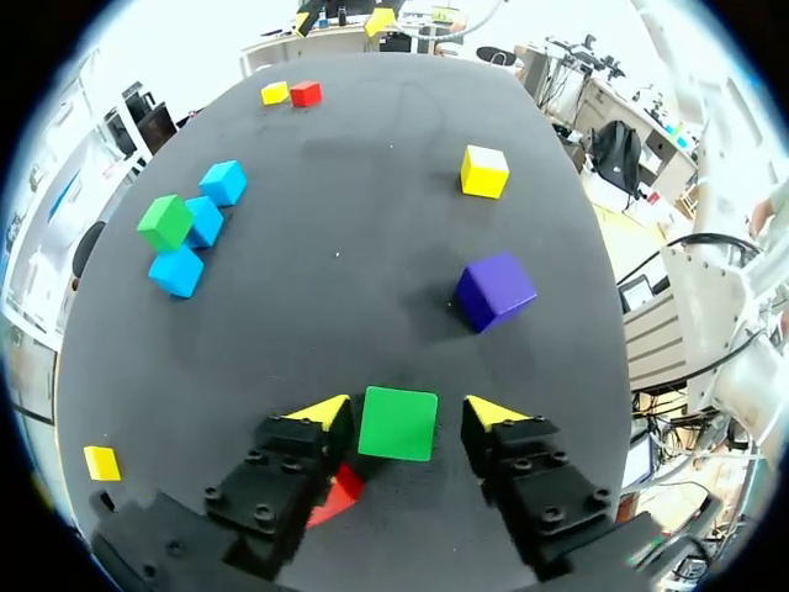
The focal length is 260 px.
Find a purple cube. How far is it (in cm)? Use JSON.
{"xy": [493, 292], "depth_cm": 12.3}
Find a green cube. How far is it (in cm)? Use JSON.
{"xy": [397, 423], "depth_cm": 9.7}
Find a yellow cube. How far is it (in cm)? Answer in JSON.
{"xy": [483, 170], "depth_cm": 16.8}
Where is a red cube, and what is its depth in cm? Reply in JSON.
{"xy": [335, 495], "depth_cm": 8.3}
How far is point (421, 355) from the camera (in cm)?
14.0
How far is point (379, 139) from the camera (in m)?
0.222
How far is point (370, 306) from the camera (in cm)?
15.0
